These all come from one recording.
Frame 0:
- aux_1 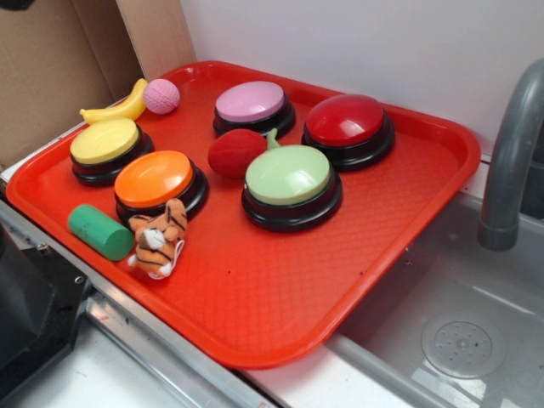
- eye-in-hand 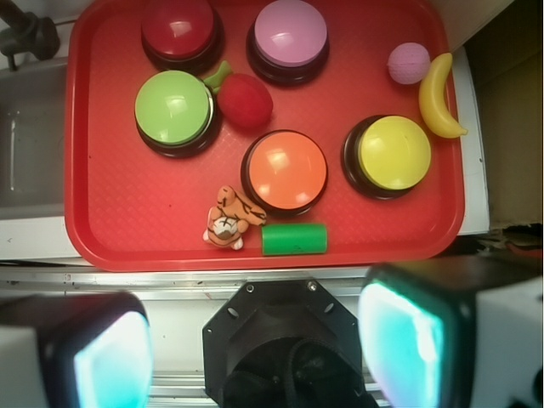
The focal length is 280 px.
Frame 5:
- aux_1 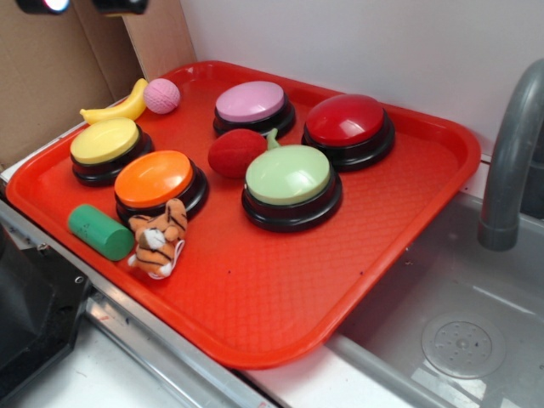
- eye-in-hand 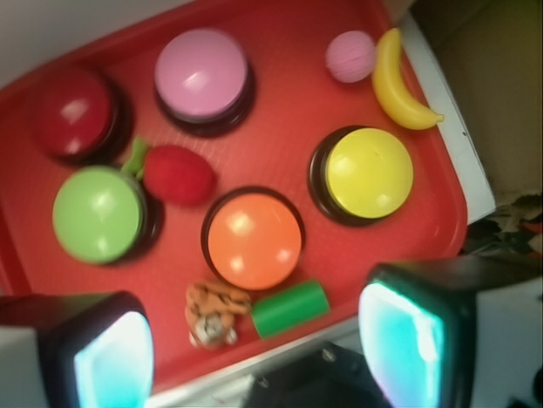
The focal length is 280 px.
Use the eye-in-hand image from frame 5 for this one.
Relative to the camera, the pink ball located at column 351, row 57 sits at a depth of twenty-three centimetres.
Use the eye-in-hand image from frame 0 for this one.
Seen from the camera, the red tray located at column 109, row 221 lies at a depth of twenty-nine centimetres.
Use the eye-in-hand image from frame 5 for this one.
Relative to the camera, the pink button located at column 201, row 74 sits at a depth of twenty-two centimetres.
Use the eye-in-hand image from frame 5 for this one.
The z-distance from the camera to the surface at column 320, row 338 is twenty-five centimetres.
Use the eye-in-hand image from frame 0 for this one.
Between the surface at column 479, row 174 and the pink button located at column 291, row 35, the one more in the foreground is the pink button located at column 291, row 35.
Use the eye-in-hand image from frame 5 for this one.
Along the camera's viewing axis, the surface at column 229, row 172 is twenty-five centimetres out.
